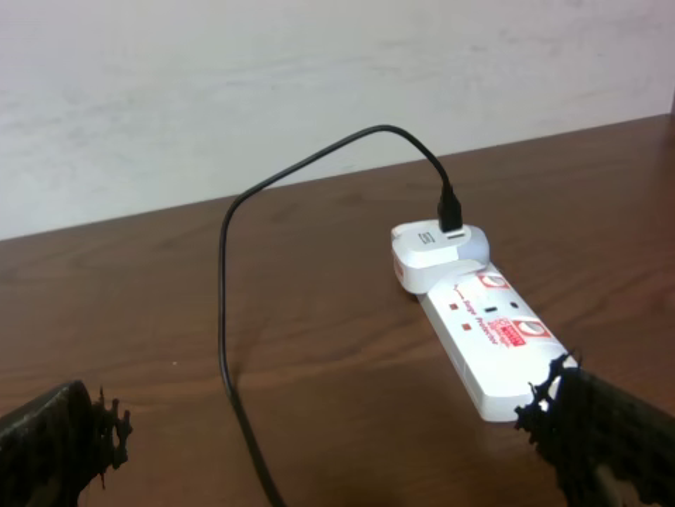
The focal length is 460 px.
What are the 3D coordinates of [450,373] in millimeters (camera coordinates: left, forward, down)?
(-75, 308, 80)

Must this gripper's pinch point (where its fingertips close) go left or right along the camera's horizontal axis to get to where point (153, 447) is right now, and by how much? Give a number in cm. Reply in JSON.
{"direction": "left", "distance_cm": 11.2}

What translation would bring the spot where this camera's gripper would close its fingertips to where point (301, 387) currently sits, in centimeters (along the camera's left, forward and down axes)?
(1.9, 21.8, 5.8)

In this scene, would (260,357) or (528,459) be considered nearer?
(528,459)

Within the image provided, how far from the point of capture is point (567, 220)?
0.451 m

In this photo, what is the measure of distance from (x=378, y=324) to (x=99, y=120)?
0.423 m

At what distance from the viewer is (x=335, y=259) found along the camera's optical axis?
437mm

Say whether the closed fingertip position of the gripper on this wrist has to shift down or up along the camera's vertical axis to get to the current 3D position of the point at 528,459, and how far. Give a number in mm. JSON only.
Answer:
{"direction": "down", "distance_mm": 77}

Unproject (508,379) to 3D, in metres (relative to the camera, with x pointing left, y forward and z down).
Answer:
(-0.099, 0.271, 0.073)

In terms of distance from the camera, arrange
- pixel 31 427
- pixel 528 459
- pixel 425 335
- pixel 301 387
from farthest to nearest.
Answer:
pixel 425 335 > pixel 301 387 > pixel 528 459 > pixel 31 427

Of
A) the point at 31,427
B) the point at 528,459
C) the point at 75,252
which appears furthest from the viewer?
the point at 75,252

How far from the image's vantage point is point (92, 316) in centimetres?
41.4

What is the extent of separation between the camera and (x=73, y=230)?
0.582 meters

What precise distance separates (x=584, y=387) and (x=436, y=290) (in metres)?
0.259

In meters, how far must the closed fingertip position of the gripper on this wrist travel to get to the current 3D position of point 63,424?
0.047

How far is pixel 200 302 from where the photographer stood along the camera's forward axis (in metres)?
0.408

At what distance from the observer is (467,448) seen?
0.262 meters

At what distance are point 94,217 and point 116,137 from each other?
118 mm

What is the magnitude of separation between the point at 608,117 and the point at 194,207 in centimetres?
56.5

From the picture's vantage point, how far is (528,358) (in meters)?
0.281

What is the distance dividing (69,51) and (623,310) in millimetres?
593

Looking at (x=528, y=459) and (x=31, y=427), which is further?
(x=528, y=459)

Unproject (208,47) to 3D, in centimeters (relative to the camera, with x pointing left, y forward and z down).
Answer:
(14.7, 51.0, -23.5)

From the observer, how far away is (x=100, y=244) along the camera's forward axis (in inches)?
21.17

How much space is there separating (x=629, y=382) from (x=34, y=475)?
318 millimetres

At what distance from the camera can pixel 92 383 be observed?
339 millimetres

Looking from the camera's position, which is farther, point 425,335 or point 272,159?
point 272,159
